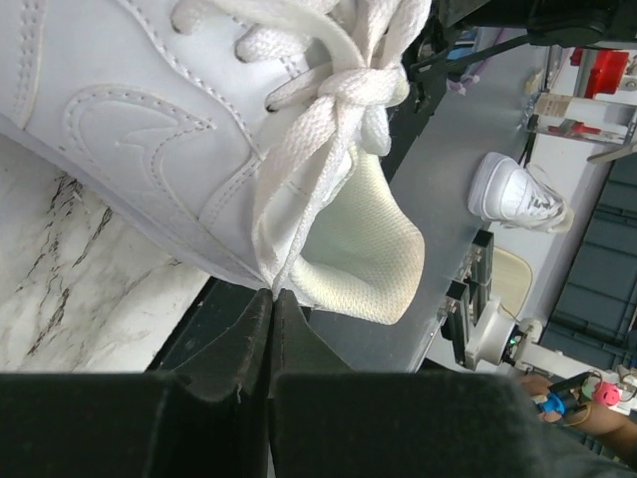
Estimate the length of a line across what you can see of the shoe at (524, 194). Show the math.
True size: about 8.2 cm
Edges: (514, 226), (531, 175)
Size in the image = sqrt((531 - 514)^2 + (226 - 175)^2) = 54 px
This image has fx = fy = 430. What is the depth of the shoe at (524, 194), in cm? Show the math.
Depth = focal length * true size / size in the image = 430 * 8.2 / 54 = 65.3 cm
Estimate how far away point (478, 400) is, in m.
0.033
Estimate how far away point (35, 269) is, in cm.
16.8
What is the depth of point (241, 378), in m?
0.075
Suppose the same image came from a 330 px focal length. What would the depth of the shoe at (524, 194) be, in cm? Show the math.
Depth = focal length * true size / size in the image = 330 * 8.2 / 54 = 50.1 cm
